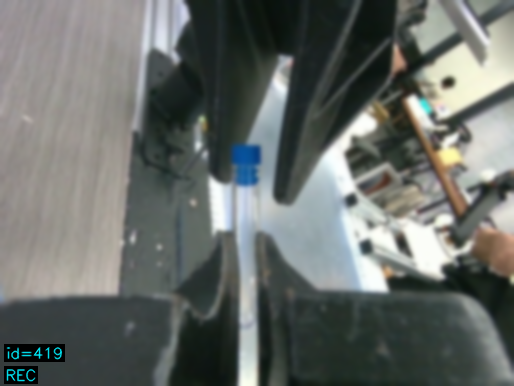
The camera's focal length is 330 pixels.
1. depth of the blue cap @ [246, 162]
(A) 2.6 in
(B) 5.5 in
(B)
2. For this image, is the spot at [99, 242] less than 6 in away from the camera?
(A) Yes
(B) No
(B)
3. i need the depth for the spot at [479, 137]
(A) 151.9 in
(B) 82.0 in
(A)
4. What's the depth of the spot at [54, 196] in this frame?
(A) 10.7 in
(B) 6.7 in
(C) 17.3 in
(A)
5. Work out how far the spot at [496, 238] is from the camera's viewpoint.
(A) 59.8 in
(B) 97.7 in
(A)
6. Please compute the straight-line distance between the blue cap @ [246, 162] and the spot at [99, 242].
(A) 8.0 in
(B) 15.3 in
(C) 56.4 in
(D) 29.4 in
(A)
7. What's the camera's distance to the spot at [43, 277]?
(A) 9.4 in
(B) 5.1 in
(A)
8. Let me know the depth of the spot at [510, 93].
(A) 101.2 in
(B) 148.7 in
(B)
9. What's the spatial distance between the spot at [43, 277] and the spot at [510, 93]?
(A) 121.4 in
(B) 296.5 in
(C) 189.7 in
(C)
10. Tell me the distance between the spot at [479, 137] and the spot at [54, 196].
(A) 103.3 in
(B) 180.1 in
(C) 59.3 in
(B)
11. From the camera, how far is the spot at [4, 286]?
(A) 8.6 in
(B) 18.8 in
(A)
